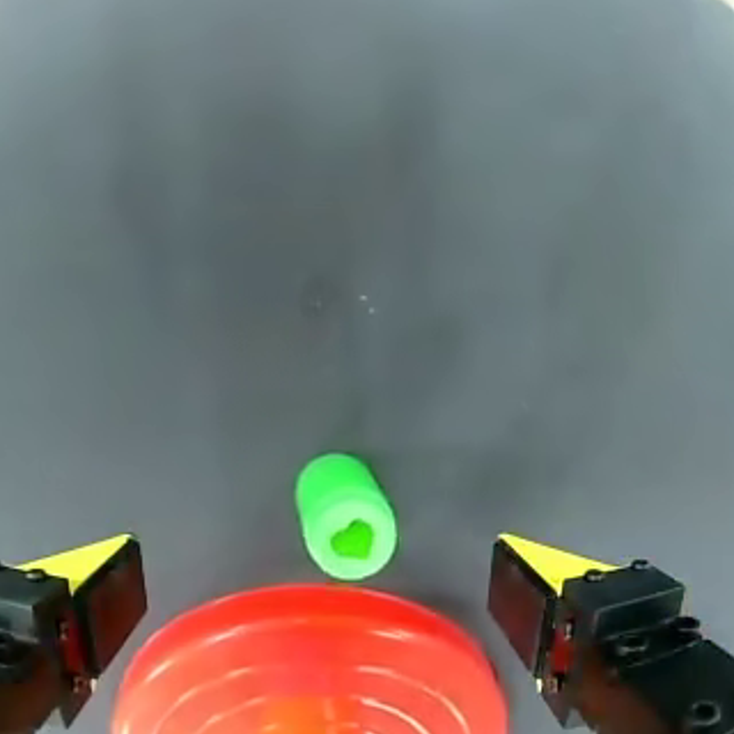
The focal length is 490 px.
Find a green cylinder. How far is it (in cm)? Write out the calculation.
Location: (345, 514)
Opposite edges: (300, 526), (392, 507)
Size in pixels = √((392 - 300)² + (526 - 507)²) = 94 px
Actual size ≈ 2.4 cm
Depth = focal length · actual size / size in pixels = 490 · 2.4 / 94 = 12.5 cm
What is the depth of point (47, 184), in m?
0.16
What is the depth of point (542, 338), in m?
0.17
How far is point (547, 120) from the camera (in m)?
0.17
